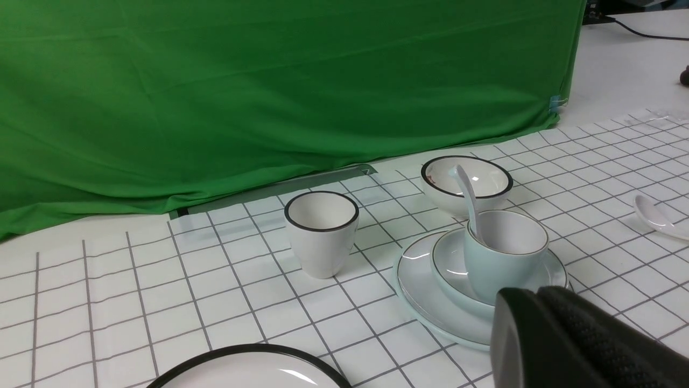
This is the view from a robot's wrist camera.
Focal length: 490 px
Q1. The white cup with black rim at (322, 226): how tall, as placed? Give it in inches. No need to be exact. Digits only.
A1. 3

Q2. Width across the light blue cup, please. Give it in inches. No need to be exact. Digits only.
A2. 3

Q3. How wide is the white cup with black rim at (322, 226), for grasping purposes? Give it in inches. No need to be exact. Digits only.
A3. 3

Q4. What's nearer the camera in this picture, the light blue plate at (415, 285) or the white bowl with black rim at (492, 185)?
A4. light blue plate

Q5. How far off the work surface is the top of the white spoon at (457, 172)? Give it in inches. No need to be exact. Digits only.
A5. 6

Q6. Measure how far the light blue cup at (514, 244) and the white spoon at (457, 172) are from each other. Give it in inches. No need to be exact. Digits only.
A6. 4

